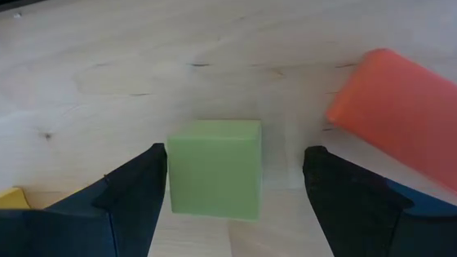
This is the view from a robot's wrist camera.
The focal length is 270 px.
(1) As seen from the camera, a string stretched from the gripper to the red block at pixel (399, 105) would run in which direction, right or left?
Solution: right
(2) If the image were spun half a turn in its own plane, would the red block at pixel (399, 105) lie to the left or right of the green block at pixel (215, 148)?
Solution: left
